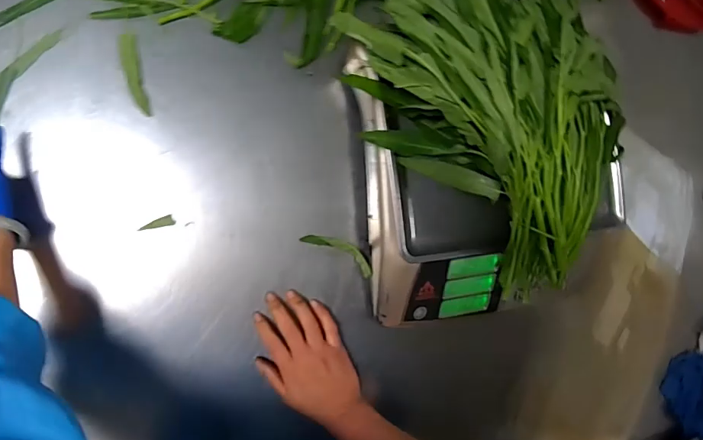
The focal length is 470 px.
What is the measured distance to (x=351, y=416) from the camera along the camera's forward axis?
1.636 ft

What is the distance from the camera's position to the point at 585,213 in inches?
18.49

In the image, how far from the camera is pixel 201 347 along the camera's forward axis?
1.714ft

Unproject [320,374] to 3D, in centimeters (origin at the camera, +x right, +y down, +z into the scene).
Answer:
(-3.2, 17.7, 52.0)

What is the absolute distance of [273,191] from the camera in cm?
54.6

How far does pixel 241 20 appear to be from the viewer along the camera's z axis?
0.531 m

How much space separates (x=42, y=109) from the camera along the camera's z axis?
479 mm

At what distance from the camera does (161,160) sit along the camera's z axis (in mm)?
516

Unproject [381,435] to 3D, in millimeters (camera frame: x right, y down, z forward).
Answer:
(41, 234, 482)

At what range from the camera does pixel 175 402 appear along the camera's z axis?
20.28 inches

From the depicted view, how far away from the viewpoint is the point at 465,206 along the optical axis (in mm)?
487

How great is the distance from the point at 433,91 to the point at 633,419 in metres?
0.697

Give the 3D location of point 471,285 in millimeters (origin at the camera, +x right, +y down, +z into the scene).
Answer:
(149, 75, 559)

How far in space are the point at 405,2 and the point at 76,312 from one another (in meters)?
0.524
